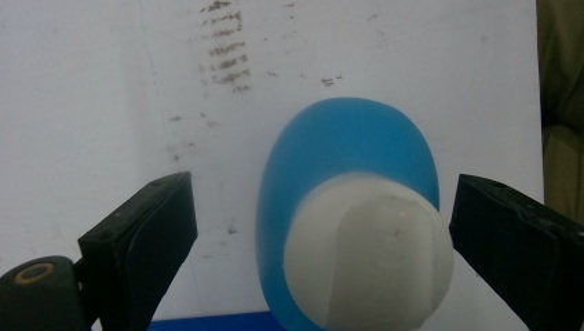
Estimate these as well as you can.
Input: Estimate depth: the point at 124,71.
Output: 24.0 centimetres from the camera.
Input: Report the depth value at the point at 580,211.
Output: Approximately 35.9 centimetres.
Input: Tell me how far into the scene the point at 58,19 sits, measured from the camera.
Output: Maybe 23.7 centimetres.
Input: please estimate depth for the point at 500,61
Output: About 22.8 centimetres.
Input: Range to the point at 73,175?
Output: Maybe 25.1 centimetres.
